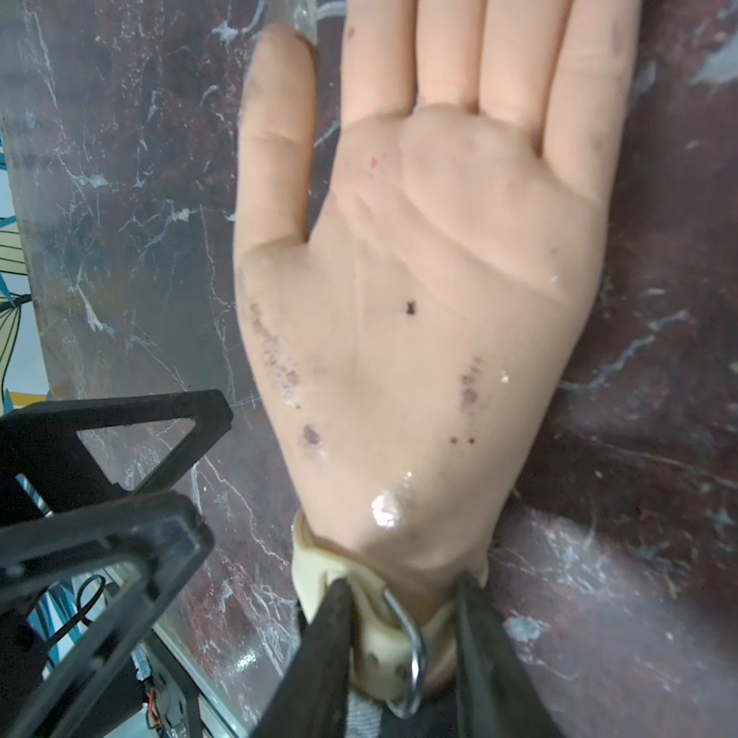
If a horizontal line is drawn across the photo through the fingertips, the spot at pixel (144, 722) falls below it.
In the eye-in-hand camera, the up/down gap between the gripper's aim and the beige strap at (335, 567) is 0.4 in up.
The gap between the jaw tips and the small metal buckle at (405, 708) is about 0.7 in.
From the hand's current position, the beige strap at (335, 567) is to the left.
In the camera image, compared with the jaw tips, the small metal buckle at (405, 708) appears lower.
